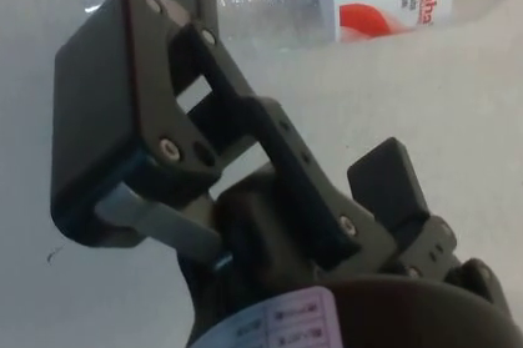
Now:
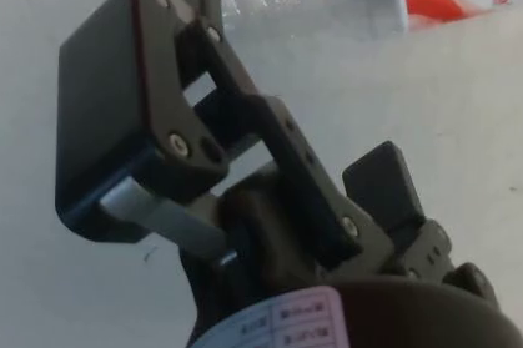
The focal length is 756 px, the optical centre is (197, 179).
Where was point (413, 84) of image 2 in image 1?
[336, 94]
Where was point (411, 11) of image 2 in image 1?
[343, 24]
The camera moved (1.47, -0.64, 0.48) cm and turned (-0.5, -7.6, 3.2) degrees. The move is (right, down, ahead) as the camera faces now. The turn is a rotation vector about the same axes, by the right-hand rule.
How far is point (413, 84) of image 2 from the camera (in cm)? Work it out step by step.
Match in image 1: (336, 94)
Lens distortion: small
Without the rotation = (336, 94) rotated by (0.5, 7.6, -3.2) degrees = (438, 74)
Parallax in x = 438 - 413 = 25 px
Pixels from centre = 438 - 197 = 241 px
Depth = (focal length · move right - pixels from centre · move ahead) / parallax = (756 · 1.47 - 241 · 0.48) / 25 = (1111.32 - 115.68) / 25 = 995.64 / 25 = 39.8 cm
